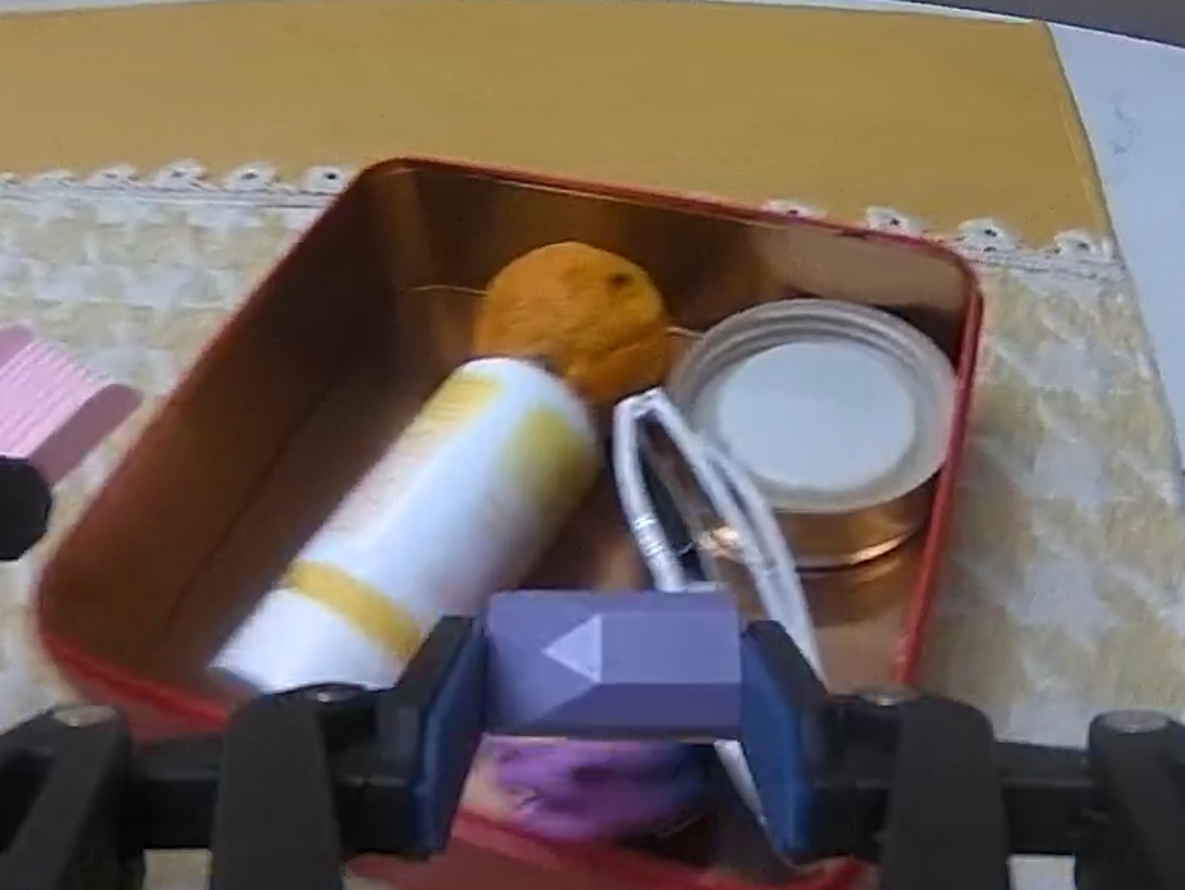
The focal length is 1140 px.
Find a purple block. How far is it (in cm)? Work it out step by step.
Pixel: (576, 663)
Edge pixels: (613, 593), (613, 736)
Span in the image = 736 - 593 = 143 px
Real span ≈ 1.9 cm
Distance = focal length · real span / span in the image = 1140 · 1.9 / 143 = 15.1 cm
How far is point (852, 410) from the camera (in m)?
0.300
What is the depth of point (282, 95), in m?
0.486
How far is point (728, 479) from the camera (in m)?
0.265
